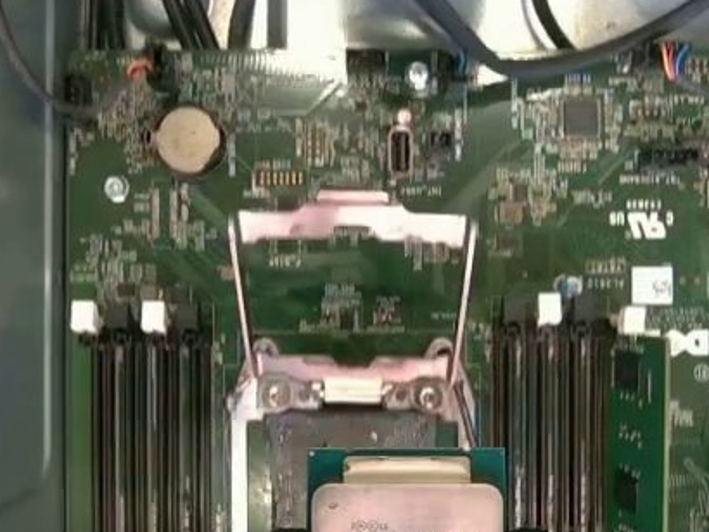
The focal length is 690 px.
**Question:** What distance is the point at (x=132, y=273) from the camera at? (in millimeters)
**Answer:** ~217 millimetres.

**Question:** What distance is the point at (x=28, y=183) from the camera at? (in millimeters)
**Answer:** ~200 millimetres.

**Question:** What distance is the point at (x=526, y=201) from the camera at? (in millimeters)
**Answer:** ~215 millimetres.

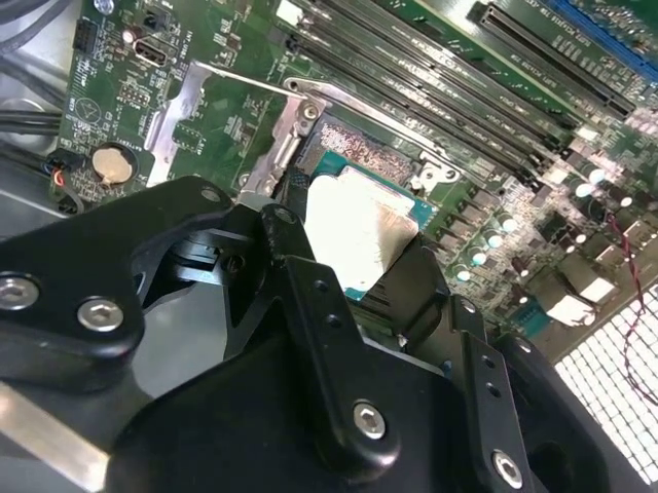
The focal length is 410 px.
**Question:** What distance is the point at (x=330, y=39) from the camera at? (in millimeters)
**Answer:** ~181 millimetres.

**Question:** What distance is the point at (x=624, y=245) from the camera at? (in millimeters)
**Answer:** ~224 millimetres.

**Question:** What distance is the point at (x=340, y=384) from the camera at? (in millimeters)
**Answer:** ~65 millimetres.

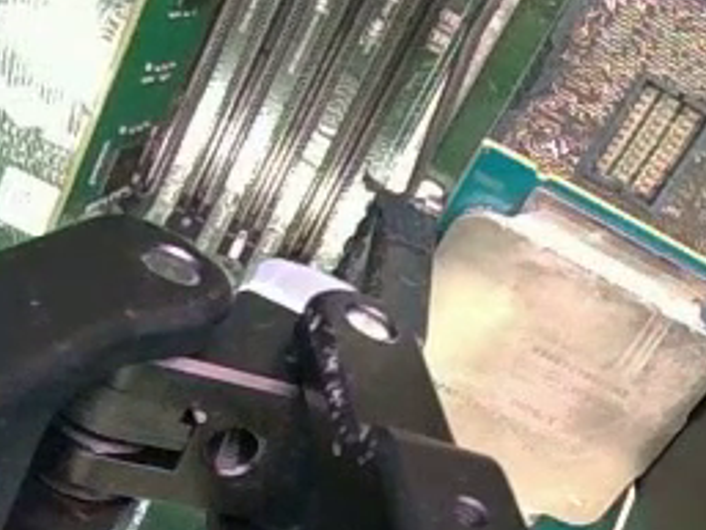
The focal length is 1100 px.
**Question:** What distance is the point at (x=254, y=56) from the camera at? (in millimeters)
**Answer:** ~198 millimetres.

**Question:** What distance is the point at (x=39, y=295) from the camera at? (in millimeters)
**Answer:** ~95 millimetres.

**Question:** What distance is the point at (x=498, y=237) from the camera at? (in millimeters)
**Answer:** ~135 millimetres.

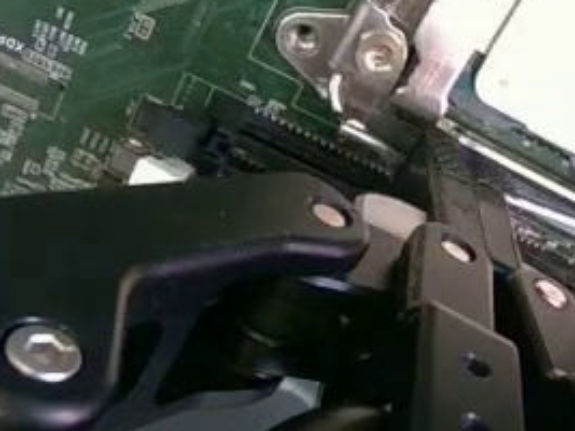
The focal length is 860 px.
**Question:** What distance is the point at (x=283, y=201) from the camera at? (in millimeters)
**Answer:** ~109 millimetres.

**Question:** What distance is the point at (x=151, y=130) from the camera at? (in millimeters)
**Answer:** ~145 millimetres.

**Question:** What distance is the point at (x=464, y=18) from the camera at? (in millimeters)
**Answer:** ~139 millimetres.

